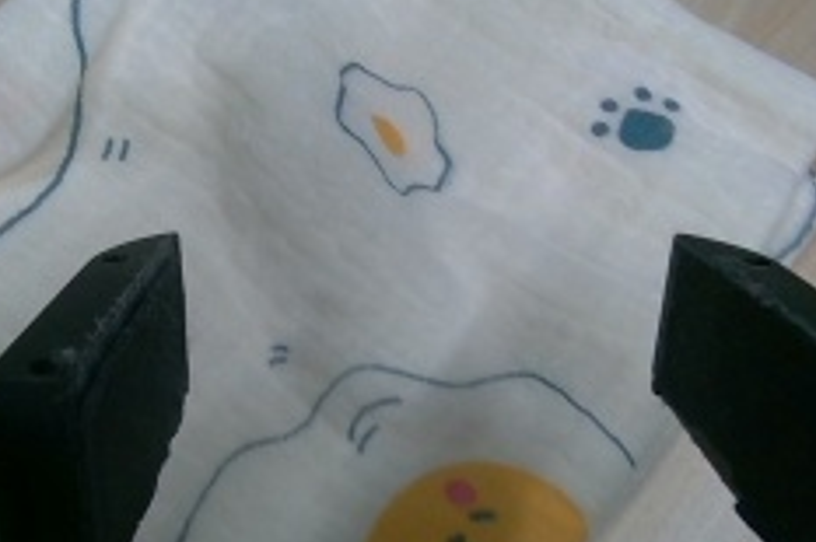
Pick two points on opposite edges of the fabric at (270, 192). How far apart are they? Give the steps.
Actual size: about 14.0 cm
Edge pixels: (4, 6), (652, 460)
Size in the image = sqrt((652 - 4)^2 + (460 - 6)^2) = 791 px
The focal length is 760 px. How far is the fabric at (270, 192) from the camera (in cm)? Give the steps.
Distance from the camera = focal length * actual size / size in the image = 760 * 14.0 / 791 = 13.5 cm
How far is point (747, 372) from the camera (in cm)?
8.2
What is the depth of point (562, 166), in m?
0.15
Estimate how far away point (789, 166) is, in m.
0.15
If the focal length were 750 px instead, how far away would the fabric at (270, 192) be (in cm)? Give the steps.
Distance from the camera = focal length * actual size / size in the image = 750 * 14.0 / 791 = 13.3 cm
